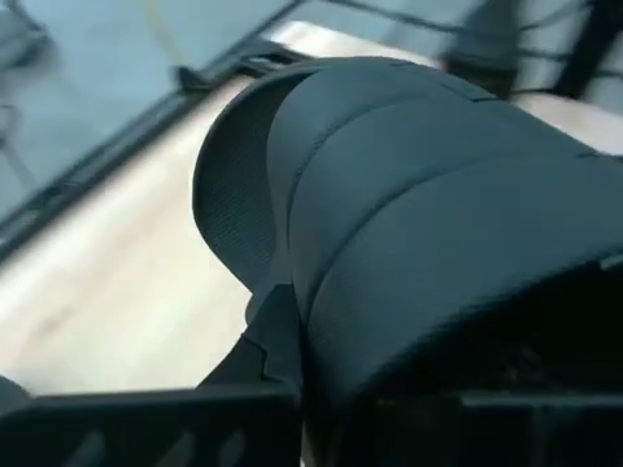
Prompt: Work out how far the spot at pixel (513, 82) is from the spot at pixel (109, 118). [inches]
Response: Roughly 81 in

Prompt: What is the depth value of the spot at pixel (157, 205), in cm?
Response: Roughly 55 cm

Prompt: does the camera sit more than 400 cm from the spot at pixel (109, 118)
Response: No

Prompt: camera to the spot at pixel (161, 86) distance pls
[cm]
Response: Roughly 221 cm

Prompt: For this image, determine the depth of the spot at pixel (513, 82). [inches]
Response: Roughly 19 in

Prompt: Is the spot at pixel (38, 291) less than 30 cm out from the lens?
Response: No

